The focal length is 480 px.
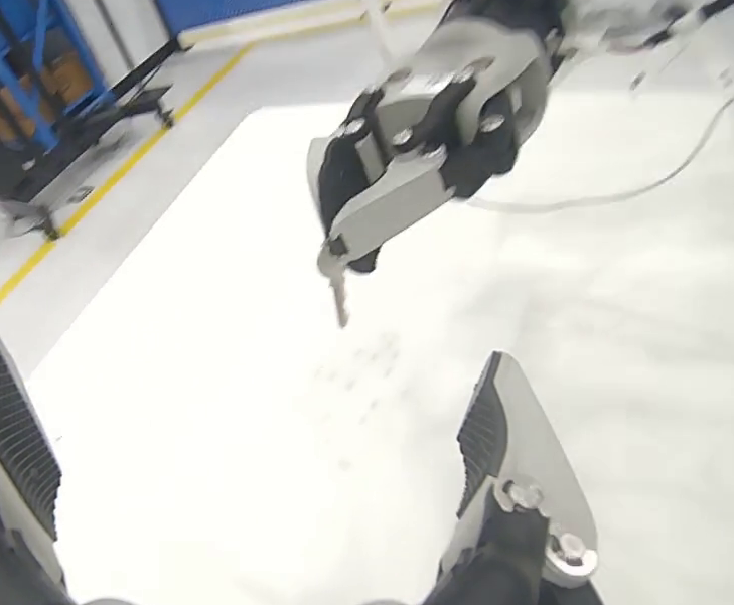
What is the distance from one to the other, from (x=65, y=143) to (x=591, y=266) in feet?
9.080

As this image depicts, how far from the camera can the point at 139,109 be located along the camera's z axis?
254.7cm

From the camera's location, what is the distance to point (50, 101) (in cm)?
228.0

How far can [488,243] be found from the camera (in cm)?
46.6

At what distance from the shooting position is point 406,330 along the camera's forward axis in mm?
406

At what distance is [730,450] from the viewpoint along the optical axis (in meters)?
0.320

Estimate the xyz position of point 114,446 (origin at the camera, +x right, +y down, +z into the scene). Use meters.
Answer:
(-0.205, 0.119, 0.356)

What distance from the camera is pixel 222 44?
3.349 m

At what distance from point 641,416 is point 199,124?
2.633 m

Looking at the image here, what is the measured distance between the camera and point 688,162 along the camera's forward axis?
513 mm

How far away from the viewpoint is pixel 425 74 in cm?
22.5

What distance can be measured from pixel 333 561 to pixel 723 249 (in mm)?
386

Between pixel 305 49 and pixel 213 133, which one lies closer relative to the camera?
pixel 213 133

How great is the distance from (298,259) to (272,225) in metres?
0.072

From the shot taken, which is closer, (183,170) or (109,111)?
(183,170)

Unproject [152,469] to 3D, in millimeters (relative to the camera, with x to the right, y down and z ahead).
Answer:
(-162, 129, 338)

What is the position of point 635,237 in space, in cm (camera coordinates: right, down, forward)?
(21.9, -5.3, 45.2)

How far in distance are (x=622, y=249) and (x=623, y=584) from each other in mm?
267

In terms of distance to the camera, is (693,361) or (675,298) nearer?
(693,361)

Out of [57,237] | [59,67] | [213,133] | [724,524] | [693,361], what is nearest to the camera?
[724,524]

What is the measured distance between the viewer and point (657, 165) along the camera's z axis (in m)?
0.516

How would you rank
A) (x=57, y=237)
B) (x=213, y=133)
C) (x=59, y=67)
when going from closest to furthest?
1. (x=57, y=237)
2. (x=213, y=133)
3. (x=59, y=67)

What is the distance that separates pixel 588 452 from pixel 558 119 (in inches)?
15.97
